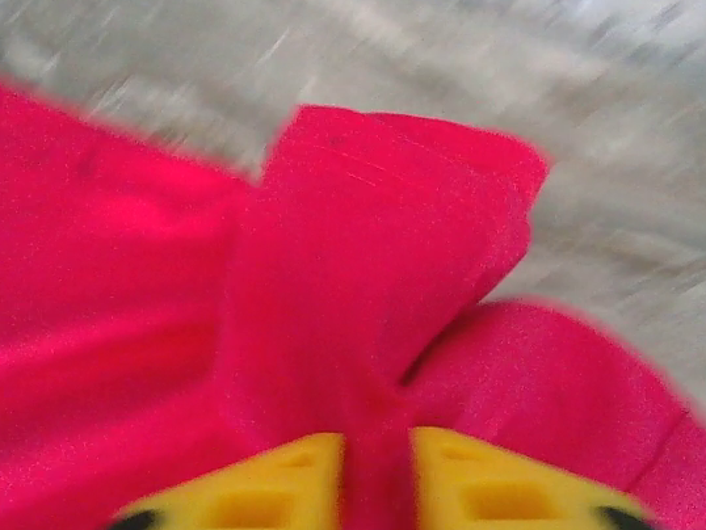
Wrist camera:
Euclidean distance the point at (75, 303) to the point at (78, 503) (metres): 0.075
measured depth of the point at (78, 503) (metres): 0.185
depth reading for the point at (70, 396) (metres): 0.197
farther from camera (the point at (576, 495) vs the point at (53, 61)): point at (53, 61)
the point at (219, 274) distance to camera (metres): 0.219
